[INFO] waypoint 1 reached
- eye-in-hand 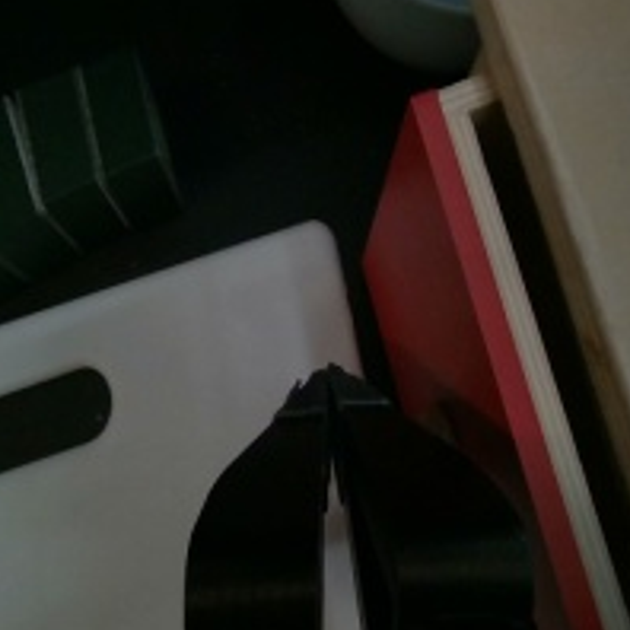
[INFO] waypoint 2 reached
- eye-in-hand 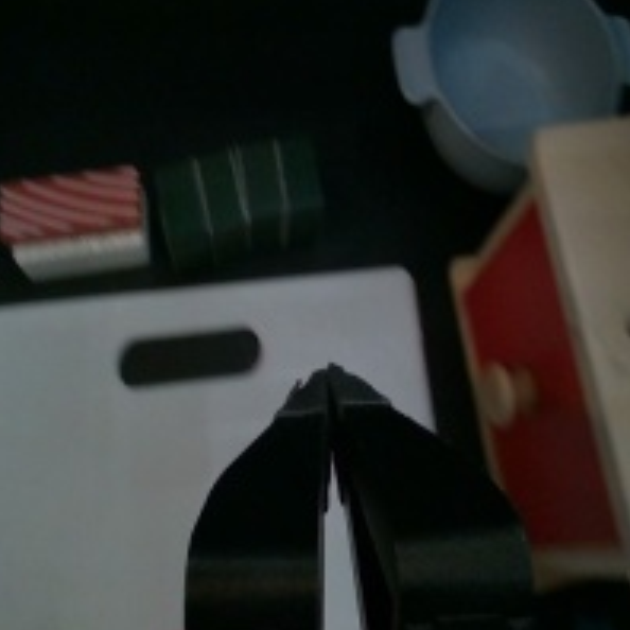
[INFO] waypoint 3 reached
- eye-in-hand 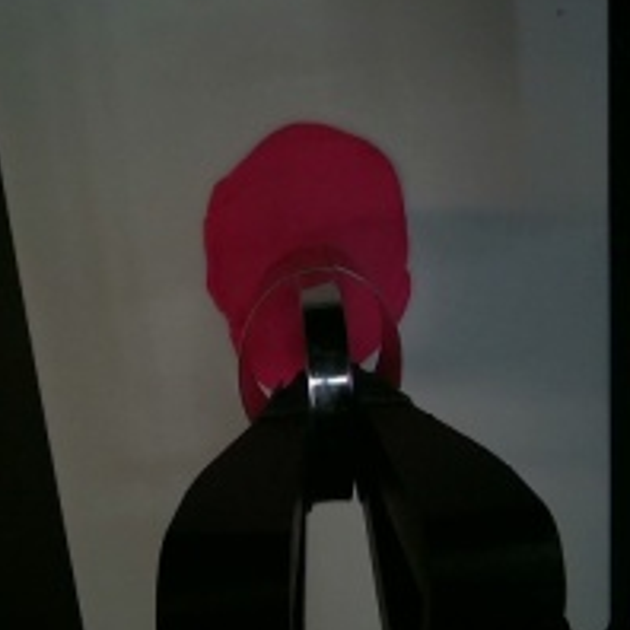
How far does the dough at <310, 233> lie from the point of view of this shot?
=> 22.7 cm
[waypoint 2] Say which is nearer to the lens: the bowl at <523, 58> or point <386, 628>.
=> Point <386, 628>
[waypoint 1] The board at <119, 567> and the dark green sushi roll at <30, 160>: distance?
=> 11.8 cm
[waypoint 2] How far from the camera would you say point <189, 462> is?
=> 27.8 cm
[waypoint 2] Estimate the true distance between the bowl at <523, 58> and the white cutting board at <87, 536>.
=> 37.2 cm
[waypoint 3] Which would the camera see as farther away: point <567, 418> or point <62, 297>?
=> Point <567, 418>
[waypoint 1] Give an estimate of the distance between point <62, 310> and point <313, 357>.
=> 10.6 cm
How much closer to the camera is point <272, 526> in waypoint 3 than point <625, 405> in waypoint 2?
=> 11.1 cm
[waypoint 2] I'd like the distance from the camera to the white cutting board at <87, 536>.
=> 26.3 cm
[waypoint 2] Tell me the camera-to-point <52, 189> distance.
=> 27.8 cm
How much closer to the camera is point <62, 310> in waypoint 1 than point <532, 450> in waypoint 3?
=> 6.6 cm
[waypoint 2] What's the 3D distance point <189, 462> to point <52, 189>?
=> 14.0 cm
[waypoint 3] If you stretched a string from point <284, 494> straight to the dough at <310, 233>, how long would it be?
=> 15.2 cm
